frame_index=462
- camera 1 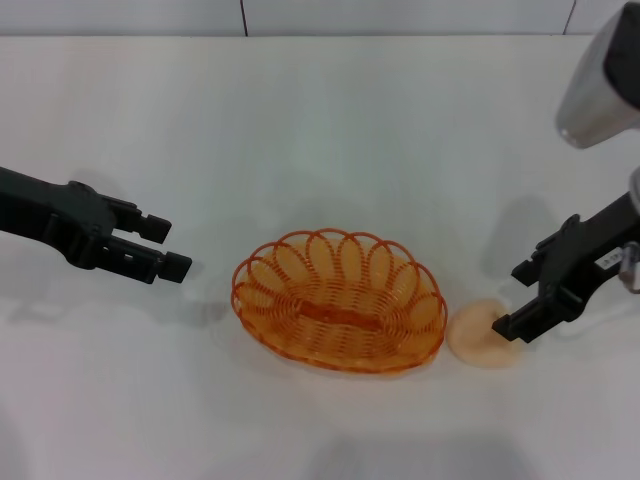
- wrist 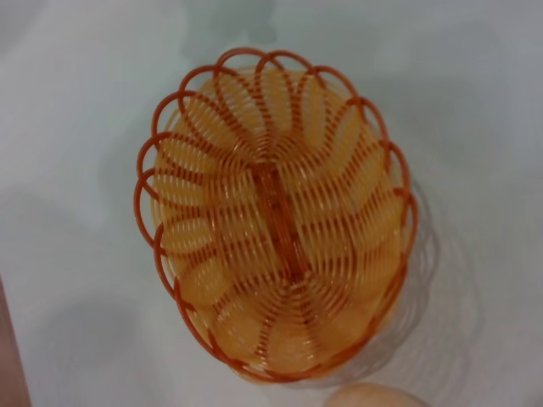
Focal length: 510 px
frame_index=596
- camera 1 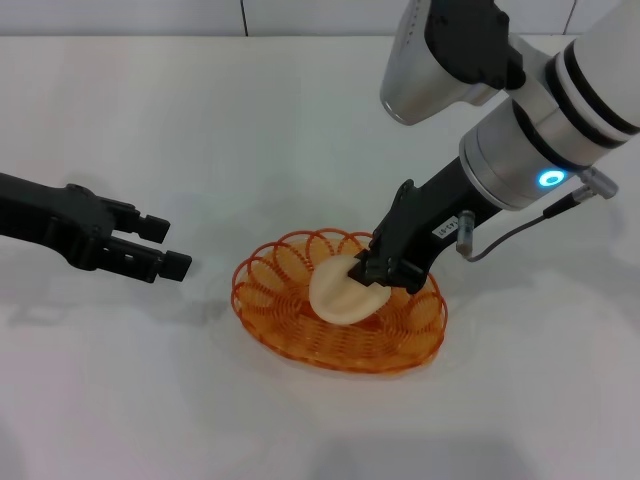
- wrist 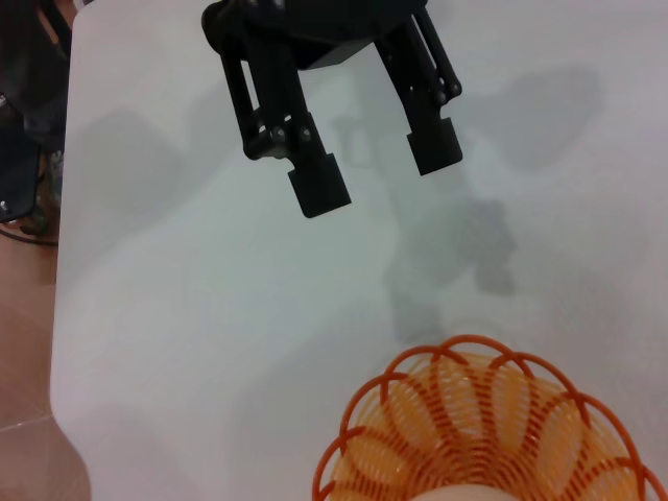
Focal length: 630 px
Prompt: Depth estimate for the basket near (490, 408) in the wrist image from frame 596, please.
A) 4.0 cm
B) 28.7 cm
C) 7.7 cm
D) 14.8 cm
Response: B

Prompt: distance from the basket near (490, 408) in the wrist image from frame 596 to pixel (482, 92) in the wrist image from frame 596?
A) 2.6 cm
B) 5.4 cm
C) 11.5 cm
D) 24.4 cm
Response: D

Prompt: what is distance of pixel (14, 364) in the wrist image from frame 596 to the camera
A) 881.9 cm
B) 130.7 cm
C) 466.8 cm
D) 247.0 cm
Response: B

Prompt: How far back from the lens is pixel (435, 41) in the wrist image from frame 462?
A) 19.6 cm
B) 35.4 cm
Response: B

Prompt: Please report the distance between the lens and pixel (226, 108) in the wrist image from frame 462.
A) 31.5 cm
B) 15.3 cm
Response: A

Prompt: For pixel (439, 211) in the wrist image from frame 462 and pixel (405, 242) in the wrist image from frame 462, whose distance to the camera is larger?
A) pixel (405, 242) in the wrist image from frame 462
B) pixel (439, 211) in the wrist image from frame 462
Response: B

